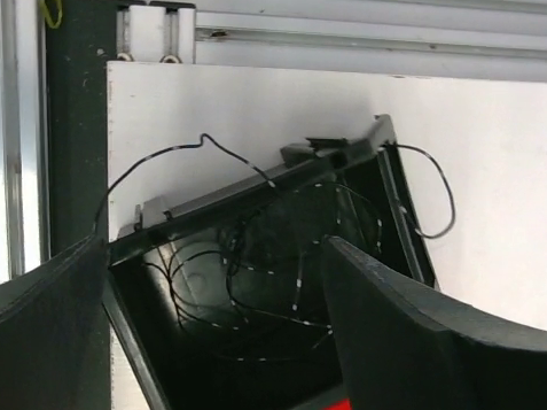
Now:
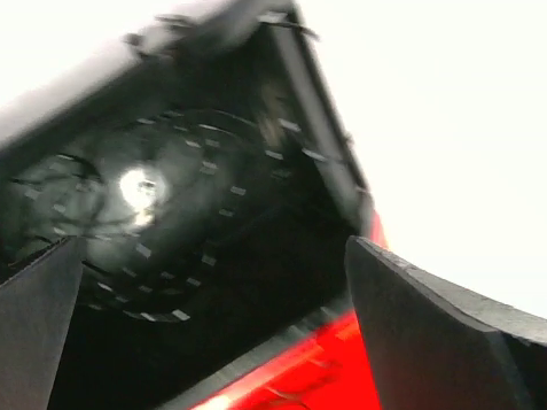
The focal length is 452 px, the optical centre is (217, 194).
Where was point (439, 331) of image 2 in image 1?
on the gripper
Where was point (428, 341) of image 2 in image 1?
on the gripper
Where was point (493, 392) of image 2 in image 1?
on the gripper
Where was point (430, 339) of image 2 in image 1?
on the gripper
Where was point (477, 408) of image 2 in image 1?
on the gripper
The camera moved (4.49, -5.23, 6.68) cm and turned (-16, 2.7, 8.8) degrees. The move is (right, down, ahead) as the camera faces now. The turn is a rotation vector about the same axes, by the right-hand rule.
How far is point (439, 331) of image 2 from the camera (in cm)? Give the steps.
Match in image 1: it moves with the camera, so can't triangulate
Depth by eye ≈ 8.7 cm
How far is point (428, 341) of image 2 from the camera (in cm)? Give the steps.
Match in image 1: it moves with the camera, so can't triangulate
Depth by eye ≈ 9.2 cm
